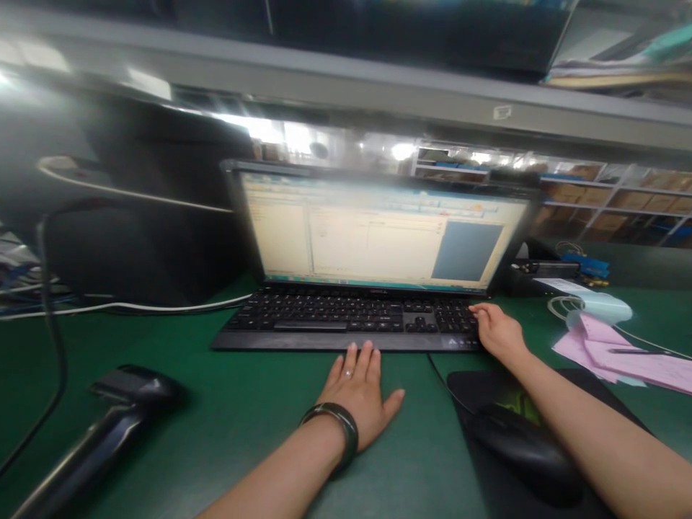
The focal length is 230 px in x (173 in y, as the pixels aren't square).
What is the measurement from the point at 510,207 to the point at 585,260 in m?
0.521

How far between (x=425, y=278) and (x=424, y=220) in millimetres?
144

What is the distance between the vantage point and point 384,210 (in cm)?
34.0

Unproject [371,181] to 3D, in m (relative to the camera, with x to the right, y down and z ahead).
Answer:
(0.036, -0.145, 0.322)

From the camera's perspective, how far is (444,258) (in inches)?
17.29

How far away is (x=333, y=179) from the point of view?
0.330 m

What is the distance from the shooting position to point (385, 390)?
11.84 inches

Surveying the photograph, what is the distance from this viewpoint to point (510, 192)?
0.285m

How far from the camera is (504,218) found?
30.5 centimetres

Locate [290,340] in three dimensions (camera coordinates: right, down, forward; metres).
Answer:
(-0.083, 0.171, 0.391)

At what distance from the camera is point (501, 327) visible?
0.308m

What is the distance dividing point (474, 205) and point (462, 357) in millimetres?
325

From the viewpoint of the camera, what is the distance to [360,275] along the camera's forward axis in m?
0.423

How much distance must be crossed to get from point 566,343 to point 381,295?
383 mm

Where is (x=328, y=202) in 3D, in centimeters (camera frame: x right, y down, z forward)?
(-2.2, -11.1, 35.0)

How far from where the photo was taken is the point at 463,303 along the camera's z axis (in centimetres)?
43.0

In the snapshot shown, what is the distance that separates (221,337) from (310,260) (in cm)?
20.5

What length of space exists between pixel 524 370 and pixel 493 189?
341 mm
